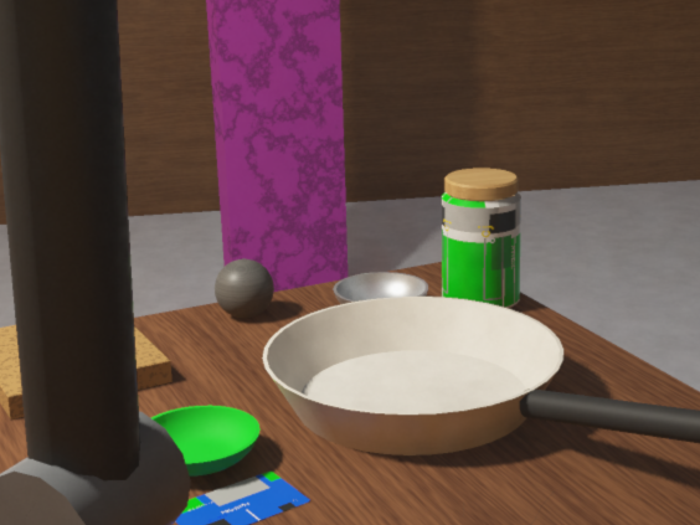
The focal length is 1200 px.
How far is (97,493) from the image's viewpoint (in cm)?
60.7

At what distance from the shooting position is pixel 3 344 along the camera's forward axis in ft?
3.48

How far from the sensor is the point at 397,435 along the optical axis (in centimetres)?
86.6

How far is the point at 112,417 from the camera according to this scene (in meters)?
0.61

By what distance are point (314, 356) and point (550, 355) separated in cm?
20.2

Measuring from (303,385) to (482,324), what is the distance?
169 millimetres

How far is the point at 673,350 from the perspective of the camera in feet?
8.68

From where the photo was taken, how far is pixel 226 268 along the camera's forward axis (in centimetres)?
114.2

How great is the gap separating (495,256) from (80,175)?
2.045ft

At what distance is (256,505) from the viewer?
0.82 meters

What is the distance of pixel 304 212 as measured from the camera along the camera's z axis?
2.82 m

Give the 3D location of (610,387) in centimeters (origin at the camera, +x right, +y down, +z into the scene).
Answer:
(21.5, 10.4, 98.2)

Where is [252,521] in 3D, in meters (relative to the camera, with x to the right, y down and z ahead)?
(-0.065, 0.173, 0.801)

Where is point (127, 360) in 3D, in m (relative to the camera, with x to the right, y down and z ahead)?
(-0.112, 0.049, 0.607)

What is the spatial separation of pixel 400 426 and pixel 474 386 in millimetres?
144

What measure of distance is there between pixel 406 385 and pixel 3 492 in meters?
0.44

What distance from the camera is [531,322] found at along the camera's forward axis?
100.9 cm
